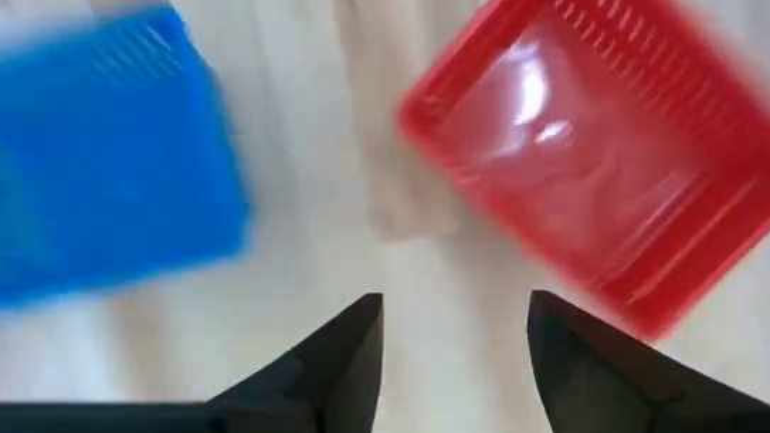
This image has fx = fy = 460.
How far from the tips of my gripper is the blue basket seen at (101, 202)? Reply in plain English. -> My estimate: 248 mm.
How far left or right should I steer the arm to line up with the red basket seen at (593, 124)? Reply in plain English. -> My estimate is 91 mm to the right.
distance from camera to the red basket seen at (593, 124)? Reply in plain English. -> It's 257 mm away.
How far above or below the gripper's pointing line does the red basket seen at (593, 124) sit in the in-hand camera? Reply in plain English. -> I'd say 23 mm up.
